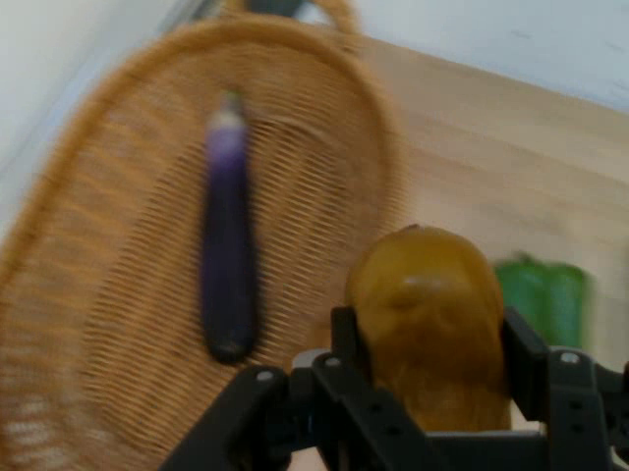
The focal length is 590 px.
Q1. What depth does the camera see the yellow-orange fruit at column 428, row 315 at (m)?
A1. Maybe 0.16 m.

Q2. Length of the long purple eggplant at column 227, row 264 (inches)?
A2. I'd guess 7 in.

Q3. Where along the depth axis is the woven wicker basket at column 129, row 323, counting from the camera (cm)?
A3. Its depth is about 44 cm.

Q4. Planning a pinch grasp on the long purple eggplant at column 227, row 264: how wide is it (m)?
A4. Roughly 0.04 m.

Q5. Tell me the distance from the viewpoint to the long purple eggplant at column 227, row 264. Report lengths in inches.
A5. Depth: 16 in.

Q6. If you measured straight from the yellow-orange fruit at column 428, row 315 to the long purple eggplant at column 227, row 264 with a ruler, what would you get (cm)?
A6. Around 26 cm.

